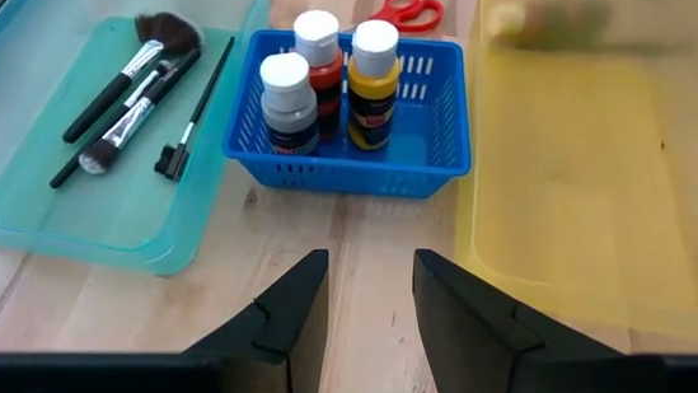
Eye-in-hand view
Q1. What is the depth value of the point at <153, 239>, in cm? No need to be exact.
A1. Estimated at 22 cm.

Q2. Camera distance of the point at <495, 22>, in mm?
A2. 360 mm or so.

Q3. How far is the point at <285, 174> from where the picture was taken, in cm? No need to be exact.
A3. Roughly 28 cm from the viewpoint.

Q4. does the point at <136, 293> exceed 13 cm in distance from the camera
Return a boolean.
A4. true

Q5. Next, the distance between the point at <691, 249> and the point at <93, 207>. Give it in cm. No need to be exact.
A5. Somewhere around 42 cm.

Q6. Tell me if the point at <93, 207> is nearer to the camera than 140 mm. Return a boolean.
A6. false

